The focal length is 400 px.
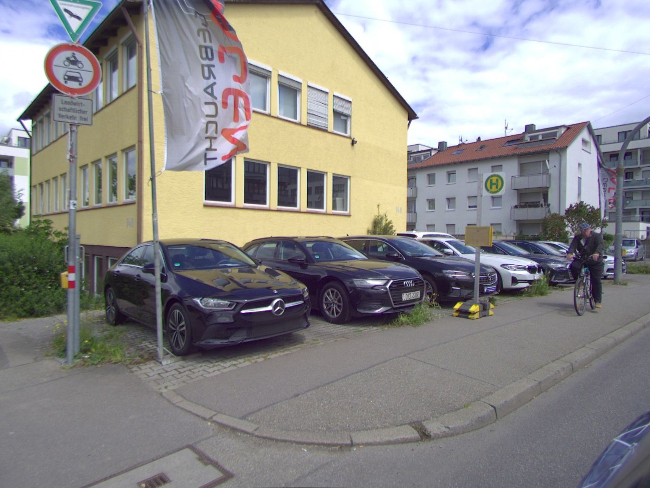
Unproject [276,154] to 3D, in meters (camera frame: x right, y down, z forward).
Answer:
(-1.84, -3.22, 14.94)

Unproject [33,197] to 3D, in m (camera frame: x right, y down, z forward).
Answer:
(-16.67, -2.59, 22.17)

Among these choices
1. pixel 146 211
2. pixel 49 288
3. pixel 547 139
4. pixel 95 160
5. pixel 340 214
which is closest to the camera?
pixel 49 288

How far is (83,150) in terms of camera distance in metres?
15.3

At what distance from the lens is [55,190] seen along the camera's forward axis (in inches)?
749

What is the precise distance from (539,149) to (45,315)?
3880 cm

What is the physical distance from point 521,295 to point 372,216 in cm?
1000

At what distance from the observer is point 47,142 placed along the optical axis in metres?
19.9

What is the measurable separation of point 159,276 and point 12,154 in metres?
61.1

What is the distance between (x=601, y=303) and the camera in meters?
8.37

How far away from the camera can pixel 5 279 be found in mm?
7614

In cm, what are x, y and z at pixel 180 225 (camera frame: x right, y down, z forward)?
(-447, -54, 1222)

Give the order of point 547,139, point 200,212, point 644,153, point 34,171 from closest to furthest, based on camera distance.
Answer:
1. point 200,212
2. point 34,171
3. point 547,139
4. point 644,153

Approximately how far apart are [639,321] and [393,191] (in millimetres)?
13836

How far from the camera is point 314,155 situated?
53.9 ft

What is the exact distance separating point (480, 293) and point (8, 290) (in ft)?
30.8

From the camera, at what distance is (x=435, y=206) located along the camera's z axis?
147 feet

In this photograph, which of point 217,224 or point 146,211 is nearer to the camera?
point 146,211

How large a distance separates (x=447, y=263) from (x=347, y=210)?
33.0 ft

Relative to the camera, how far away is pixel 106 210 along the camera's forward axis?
534 inches

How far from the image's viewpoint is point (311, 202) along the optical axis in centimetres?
2003

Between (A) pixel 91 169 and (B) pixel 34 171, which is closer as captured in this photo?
(A) pixel 91 169

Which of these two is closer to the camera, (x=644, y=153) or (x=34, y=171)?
(x=34, y=171)
